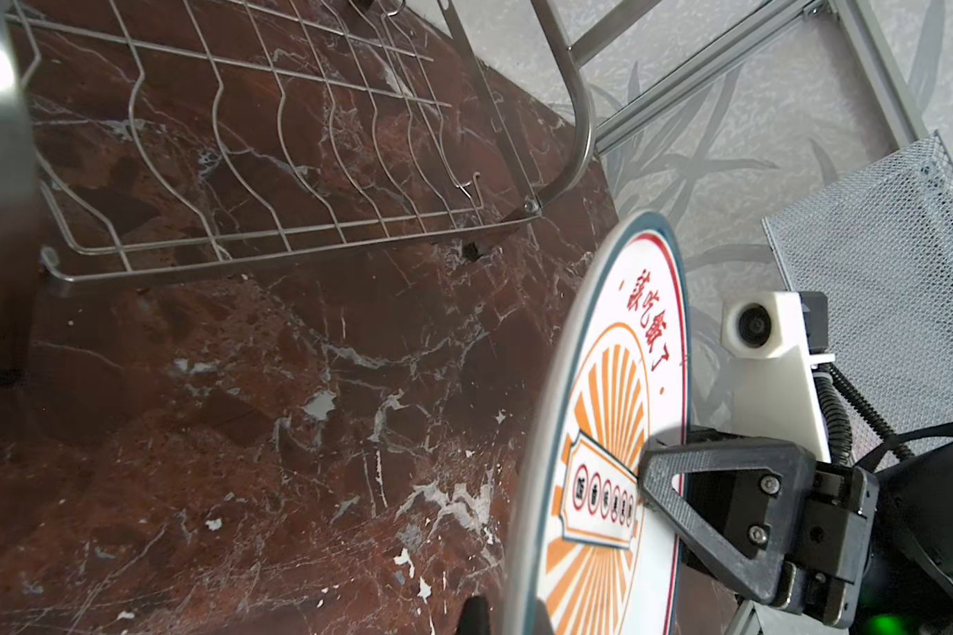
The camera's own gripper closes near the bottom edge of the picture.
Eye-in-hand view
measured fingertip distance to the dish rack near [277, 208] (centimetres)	28.6
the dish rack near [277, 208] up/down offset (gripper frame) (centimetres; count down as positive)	-3.7
